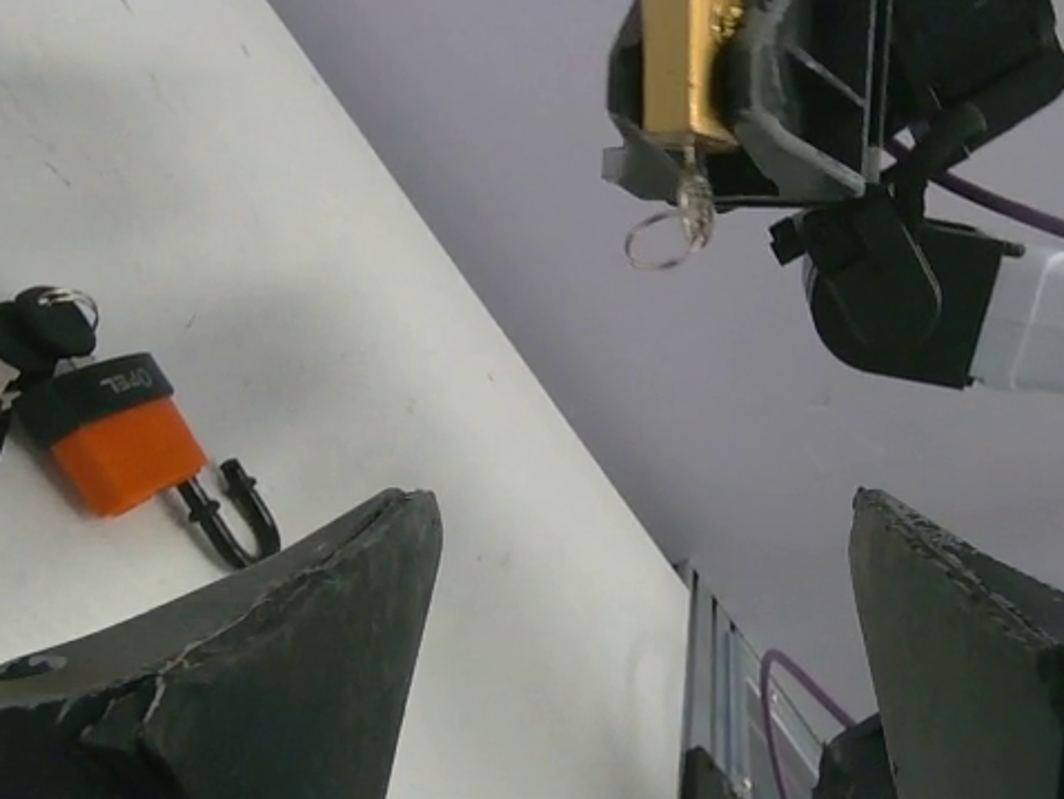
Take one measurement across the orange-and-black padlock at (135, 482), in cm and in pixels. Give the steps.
Actual size: about 3.7 cm
Edge pixels: (98, 514), (192, 436)
Apparent size = sqrt((192 - 98)^2 + (514 - 436)^2) = 122 px
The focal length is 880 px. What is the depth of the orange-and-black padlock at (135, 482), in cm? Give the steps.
Depth = focal length * actual size / apparent size = 880 * 3.7 / 122 = 26.7 cm
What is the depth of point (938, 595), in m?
0.10
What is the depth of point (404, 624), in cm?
13.1
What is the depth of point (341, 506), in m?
0.36
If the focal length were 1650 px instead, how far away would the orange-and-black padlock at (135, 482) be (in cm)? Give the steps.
Depth = focal length * actual size / apparent size = 1650 * 3.7 / 122 = 50.0 cm
